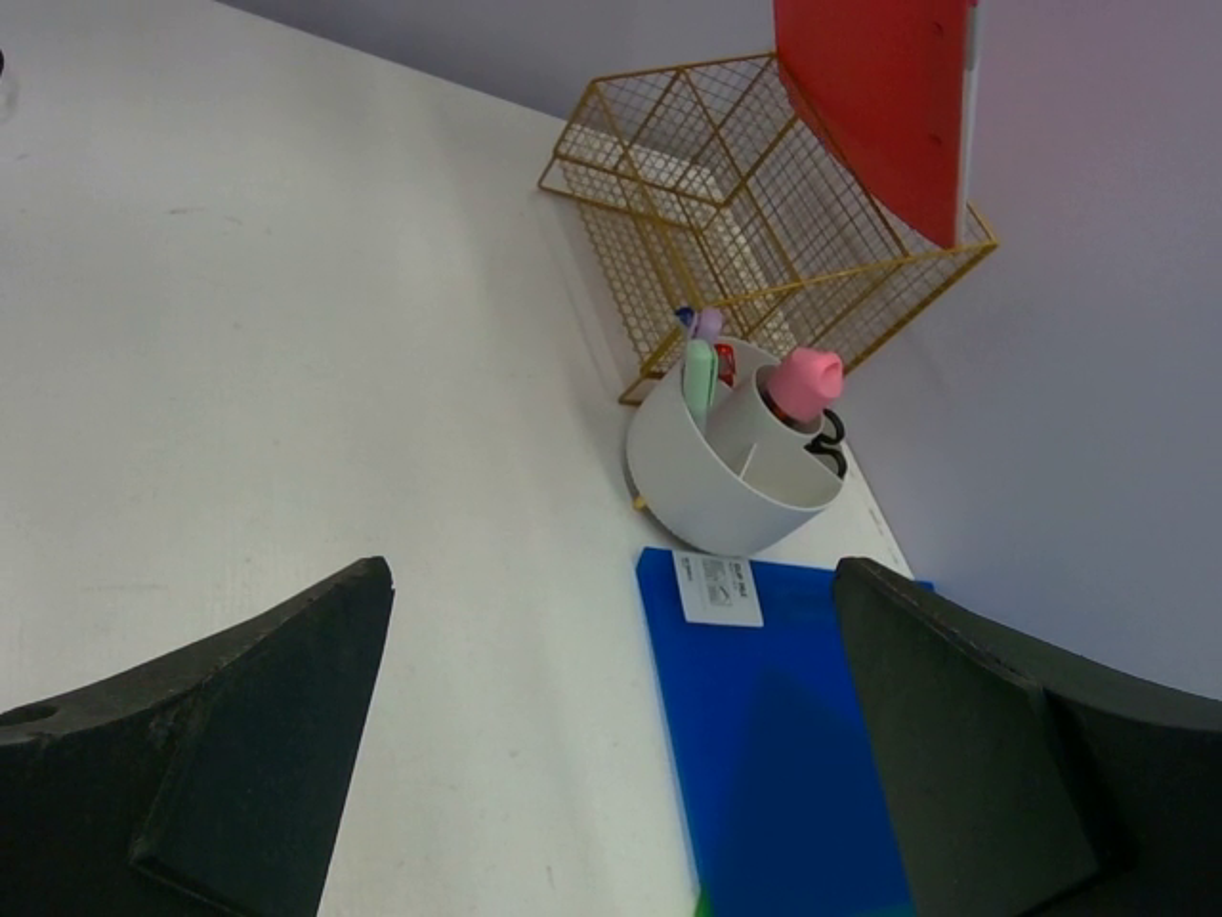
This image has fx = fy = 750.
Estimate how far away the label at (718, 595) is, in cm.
55.4
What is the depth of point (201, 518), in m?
0.384
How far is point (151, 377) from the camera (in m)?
0.411
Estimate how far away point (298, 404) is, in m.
0.450
